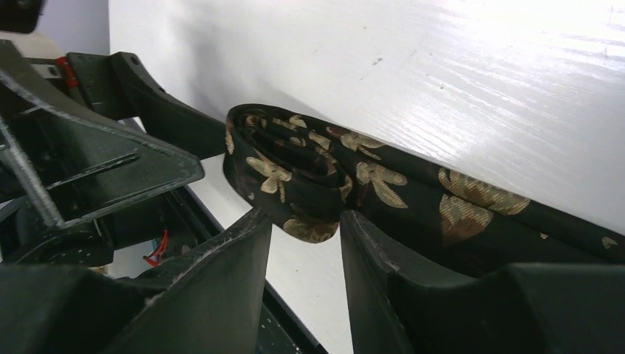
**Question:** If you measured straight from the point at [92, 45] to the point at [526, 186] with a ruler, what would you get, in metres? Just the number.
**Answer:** 0.615

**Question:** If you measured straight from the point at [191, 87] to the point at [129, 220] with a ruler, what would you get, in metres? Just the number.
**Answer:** 0.169

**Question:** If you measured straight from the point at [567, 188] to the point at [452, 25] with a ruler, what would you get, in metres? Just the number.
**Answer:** 0.078

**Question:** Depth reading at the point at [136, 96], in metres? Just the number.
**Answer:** 0.249

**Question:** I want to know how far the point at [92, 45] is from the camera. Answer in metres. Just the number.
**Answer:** 0.504

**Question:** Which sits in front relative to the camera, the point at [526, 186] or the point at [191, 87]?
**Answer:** point at [526, 186]

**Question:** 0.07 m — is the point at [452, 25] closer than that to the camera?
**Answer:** no

